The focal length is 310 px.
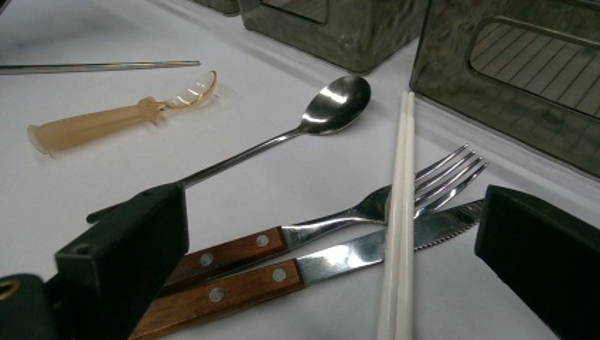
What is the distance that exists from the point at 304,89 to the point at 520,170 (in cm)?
14.5

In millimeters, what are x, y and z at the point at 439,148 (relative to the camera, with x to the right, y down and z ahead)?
(83, -13, 181)

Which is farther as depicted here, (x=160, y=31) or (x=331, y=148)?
(x=160, y=31)

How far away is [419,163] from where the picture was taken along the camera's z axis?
176 millimetres

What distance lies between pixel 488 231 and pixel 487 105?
12.9cm

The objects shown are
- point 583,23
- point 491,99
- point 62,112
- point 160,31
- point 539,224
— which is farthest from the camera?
point 160,31

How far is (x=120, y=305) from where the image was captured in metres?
0.06

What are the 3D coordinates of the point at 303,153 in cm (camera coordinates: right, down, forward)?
(0.2, -1.0, 18.8)

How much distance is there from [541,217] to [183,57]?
29.1 centimetres

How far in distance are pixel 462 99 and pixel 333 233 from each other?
0.12m

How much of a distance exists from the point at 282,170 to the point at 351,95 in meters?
0.06

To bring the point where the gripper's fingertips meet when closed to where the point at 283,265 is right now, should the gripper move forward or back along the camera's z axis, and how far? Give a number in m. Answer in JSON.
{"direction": "forward", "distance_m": 0.022}

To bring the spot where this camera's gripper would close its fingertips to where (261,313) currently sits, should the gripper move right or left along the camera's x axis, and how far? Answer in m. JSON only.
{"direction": "left", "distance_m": 0.025}

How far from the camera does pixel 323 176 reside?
0.17m

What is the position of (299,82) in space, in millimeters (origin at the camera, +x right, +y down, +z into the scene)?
(0, -66, 235)

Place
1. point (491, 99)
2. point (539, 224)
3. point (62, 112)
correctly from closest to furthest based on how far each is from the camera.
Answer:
1. point (539, 224)
2. point (491, 99)
3. point (62, 112)

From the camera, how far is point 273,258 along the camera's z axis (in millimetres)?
145

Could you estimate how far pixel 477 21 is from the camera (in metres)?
0.16

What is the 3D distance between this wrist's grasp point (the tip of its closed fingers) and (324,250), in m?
0.04

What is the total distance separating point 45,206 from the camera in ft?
0.60

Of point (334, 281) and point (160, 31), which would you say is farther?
point (160, 31)

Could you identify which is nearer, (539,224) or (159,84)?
(539,224)

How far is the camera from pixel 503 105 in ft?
0.56

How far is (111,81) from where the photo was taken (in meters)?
0.27

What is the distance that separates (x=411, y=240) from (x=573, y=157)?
0.340ft

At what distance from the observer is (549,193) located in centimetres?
15.5

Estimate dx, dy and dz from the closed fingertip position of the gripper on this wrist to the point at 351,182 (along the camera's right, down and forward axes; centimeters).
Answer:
(2.0, 0.0, 5.8)
